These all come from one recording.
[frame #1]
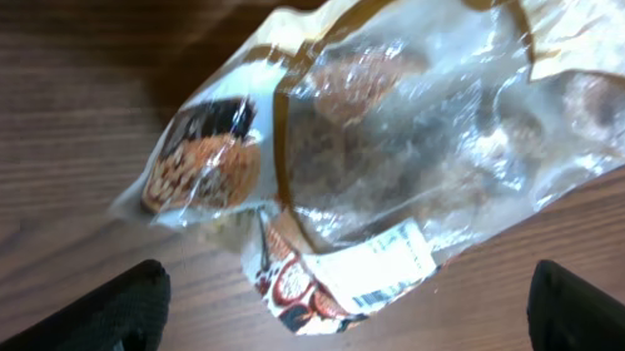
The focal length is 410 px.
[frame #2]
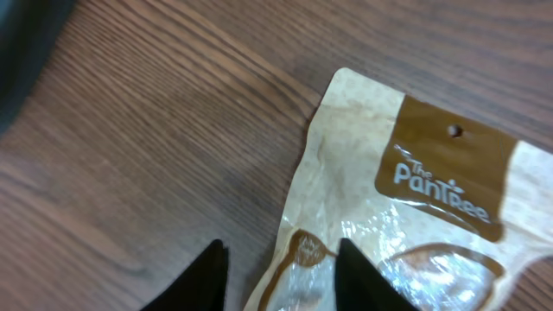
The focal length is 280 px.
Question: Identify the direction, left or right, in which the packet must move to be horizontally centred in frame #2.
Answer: Left.

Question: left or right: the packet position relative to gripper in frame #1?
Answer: Right.

